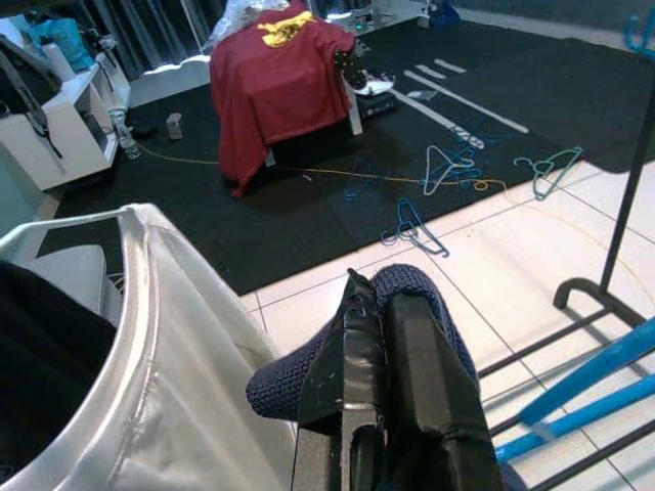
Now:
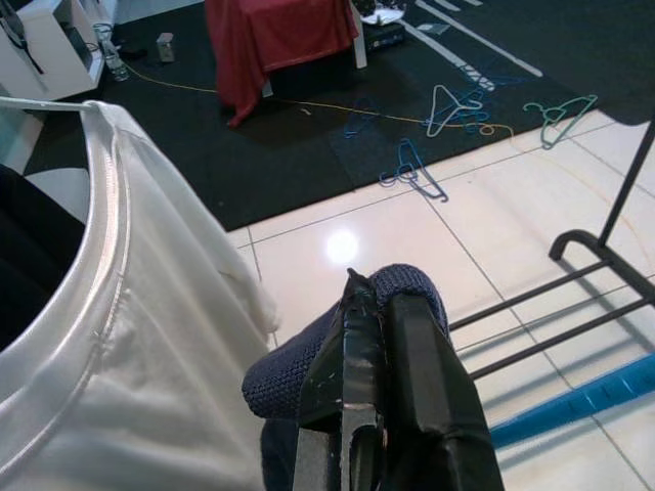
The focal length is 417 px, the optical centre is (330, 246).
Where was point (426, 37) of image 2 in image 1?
[416, 103]
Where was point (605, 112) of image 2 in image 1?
[591, 162]
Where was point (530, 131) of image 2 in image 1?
[522, 184]
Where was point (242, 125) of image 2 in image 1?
[246, 194]
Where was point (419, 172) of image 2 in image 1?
[418, 229]
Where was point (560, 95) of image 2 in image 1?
[547, 149]
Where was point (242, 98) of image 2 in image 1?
[245, 170]
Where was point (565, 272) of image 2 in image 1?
[572, 320]
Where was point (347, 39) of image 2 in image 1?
[342, 111]
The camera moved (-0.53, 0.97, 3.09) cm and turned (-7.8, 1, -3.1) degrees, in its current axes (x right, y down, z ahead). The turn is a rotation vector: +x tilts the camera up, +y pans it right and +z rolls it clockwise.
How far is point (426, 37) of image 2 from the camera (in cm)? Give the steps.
Match in image 1: (416, 103)
Lens distortion: small
Corrected for the turn = (416, 103) rotated by (7.8, -1, 3.1) degrees = (423, 42)
Parallax in y = 42 - 37 = 5 px, too small to triangulate
Depth by eye: about 175.0 cm
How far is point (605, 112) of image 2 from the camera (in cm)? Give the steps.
Match in image 1: (591, 162)
Lens distortion: small
Corrected for the turn = (591, 162) rotated by (7.8, -1, 3.1) degrees = (596, 117)
Parallax in x = 596 - 605 = -9 px, too small to triangulate
Depth by eye: about 130.5 cm
